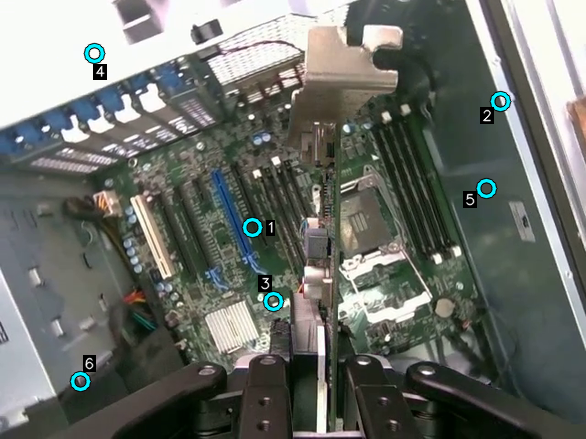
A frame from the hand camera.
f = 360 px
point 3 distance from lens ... 14.5 inches
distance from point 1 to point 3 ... 3.1 inches
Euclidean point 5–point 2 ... 3.4 inches
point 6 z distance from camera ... 9.7 inches
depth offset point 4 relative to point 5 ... 3.5 inches
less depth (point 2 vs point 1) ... point 2
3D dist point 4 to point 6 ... 12.6 inches
